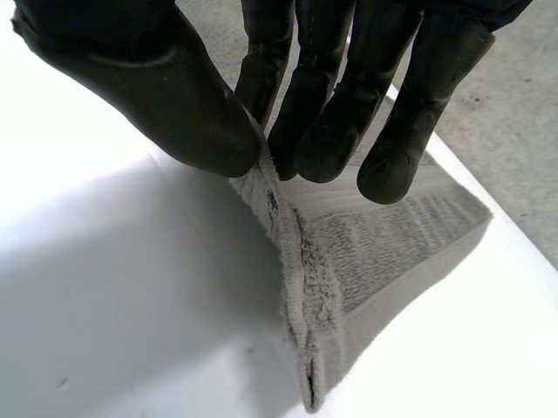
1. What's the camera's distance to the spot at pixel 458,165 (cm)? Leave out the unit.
54.7
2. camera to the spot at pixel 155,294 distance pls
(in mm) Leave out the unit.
207
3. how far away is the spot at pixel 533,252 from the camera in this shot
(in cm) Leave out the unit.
49.2
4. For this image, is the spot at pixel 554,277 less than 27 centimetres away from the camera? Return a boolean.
False
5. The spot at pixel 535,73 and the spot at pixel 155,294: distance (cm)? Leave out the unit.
57.6
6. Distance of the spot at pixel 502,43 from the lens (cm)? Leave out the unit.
50.0
